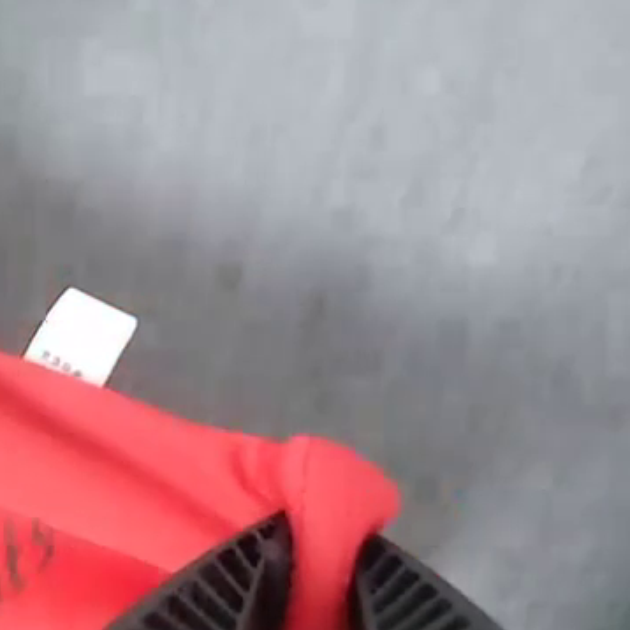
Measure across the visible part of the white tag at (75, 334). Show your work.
True size ≈ 2.7 cm
Endpoints: (44, 319), (118, 356)
Size in the image = √((118 - 44)² + (356 - 319)²) = 83 px
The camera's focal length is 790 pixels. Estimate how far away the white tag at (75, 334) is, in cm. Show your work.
Depth = focal length · true size / size in the image = 790 · 2.7 / 83 = 25.7 cm
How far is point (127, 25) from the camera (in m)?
0.276
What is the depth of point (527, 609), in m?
0.291
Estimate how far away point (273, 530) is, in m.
0.134
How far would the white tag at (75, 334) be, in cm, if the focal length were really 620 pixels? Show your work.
Depth = focal length · true size / size in the image = 620 · 2.7 / 83 = 20.2 cm
